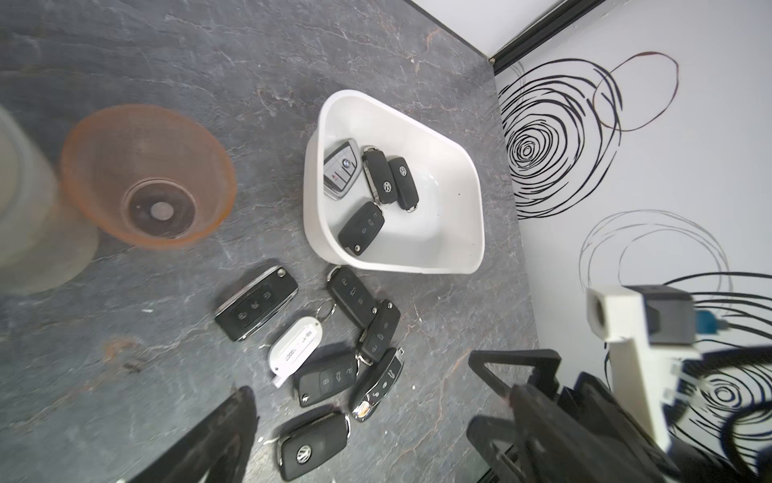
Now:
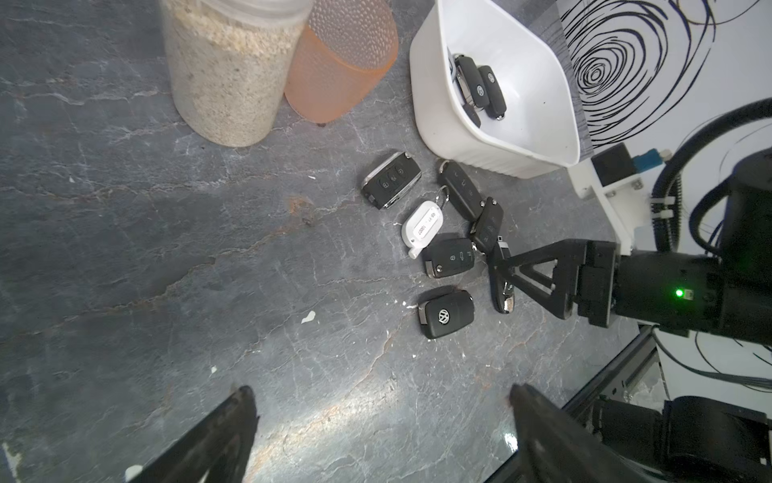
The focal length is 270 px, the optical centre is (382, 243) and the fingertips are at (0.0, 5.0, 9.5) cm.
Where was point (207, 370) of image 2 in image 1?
out of view
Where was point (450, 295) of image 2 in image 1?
[318, 423]
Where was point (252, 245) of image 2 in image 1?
[36, 414]
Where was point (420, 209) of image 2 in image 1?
[293, 329]
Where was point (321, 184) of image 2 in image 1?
[160, 317]
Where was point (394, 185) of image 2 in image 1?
[254, 314]
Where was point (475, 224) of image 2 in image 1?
[365, 332]
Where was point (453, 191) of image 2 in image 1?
[340, 301]
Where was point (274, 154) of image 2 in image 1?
[92, 291]
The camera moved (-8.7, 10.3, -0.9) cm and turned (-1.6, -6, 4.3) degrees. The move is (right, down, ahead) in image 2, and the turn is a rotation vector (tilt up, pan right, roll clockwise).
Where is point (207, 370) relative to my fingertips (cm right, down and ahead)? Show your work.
Same point in image 1: out of view, so can't triangulate
Estimated depth ≈ 16.6 cm
Right of the camera ≈ -10.8 cm
Down from the camera ≈ 7.3 cm
From the fingertips = (right, down, depth) − fingertips = (-10.8, 7.3, 16.6) − (0.0, 5.0, 9.5) = (-10.8, 2.3, 7.1) cm
Would the fingertips close on that exact spot? no
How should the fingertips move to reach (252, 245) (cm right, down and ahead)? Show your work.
Same point in image 1: (36, 414)
Lens distortion: small
Without the rotation = (36, 414) rotated by (1.6, 6, -4.3) degrees = (118, 407)
Shift in y = 407 − 245 = 162 px
Pixels from centre = 407 − 243 = 164 px
Depth = (focal length × move down − pixels from centre × move ahead) / shift = (270 × 10.3 − 164 × (-0.9)) / 162 = (2781 − (-147.6)) / 162 = 2928.6 / 162 = 18.1 cm
Right of the camera = (x − centre x) × depth / focal length = (252 − 382) × 18.1 / 270 = -8.7 cm
Down from the camera = (y − centre y) × depth / focal length = (245 − 243) × 18.1 / 270 = 0.1 cm
From the fingertips = (right, down, depth) − fingertips = (-8.7, 0.1, 18.1) − (0.0, 5.0, 9.5) = (-8.7, -4.9, 8.6) cm
Would the fingertips close on that exact spot? no
